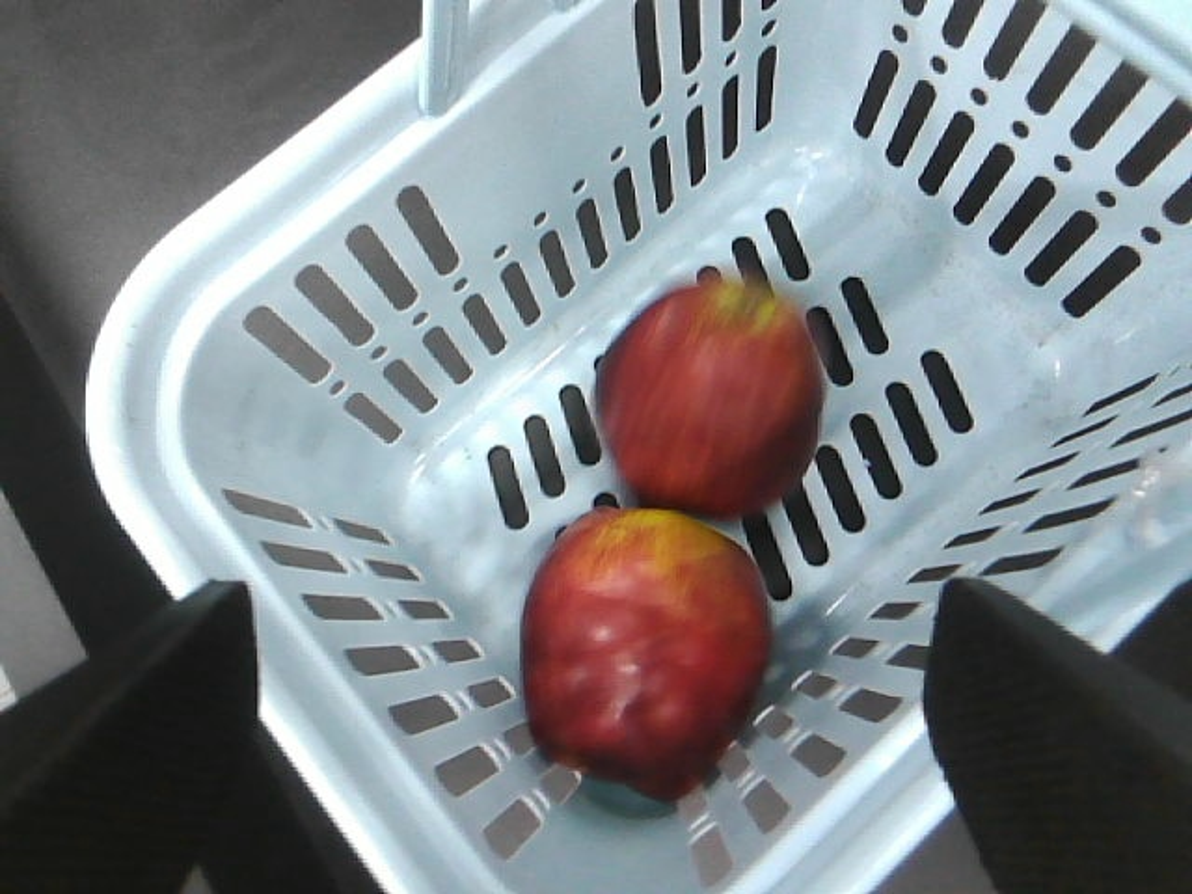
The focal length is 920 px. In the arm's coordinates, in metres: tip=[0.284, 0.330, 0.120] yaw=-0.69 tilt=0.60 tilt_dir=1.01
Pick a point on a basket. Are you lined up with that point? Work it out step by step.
Basket: at (341, 386)
Spot straight below the gripper: (632, 641)
Error right in the image ≈ -0.089 m
Error up in the image ≈ 0.073 m
Image right, in the arm's axes = (cos(yaw), sin(yaw)) = (cos(-0.69), sin(-0.69)) = (0.771, -0.637)
Image up, in the arm's axes = (-sin(yaw), cos(yaw)) = (0.637, 0.771)
Move = error right × image right + error up × image up = -0.089 × (0.771, -0.637) + 0.073 × (0.637, 0.771) = (-0.022, 0.113) m
Goal = tip + move = (0.284, 0.330) + (-0.022, 0.113) = (0.262, 0.443) m
Length of the move = √((-0.022)² + 0.113²) = 0.115 m
Lined up (within 0.02 m)? 0.115 ≥ 0.02, so no
